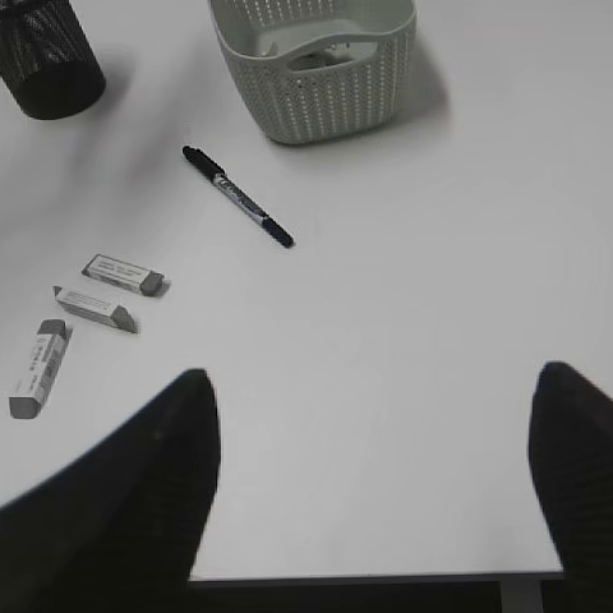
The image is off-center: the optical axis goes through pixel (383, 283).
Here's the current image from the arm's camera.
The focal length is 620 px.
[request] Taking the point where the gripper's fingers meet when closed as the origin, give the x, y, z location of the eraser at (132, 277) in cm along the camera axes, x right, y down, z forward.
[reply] (-16.9, -2.9, 30.7)
